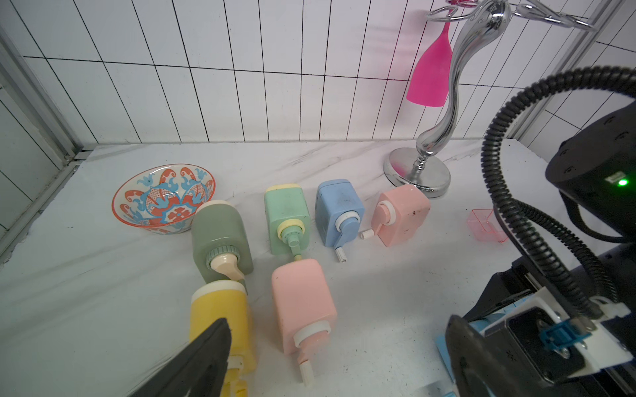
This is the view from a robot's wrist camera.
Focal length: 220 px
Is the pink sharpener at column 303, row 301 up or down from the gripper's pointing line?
down

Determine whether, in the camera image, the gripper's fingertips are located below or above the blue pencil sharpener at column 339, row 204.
below

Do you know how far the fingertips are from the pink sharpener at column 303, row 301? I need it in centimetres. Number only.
12.2

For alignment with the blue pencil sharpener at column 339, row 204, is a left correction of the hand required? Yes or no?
no

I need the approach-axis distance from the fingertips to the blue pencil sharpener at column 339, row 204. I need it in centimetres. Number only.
20.0

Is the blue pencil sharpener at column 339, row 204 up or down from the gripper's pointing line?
down

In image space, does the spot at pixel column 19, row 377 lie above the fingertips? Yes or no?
no

